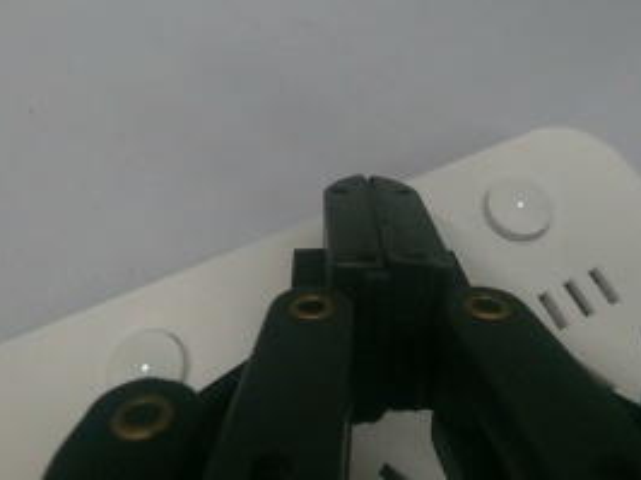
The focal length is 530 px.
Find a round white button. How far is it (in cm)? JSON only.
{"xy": [519, 203], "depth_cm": 11.8}
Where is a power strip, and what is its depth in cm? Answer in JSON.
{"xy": [569, 227], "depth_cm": 11.7}
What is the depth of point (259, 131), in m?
0.167
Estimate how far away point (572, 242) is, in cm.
11.5
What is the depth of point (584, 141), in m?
0.128
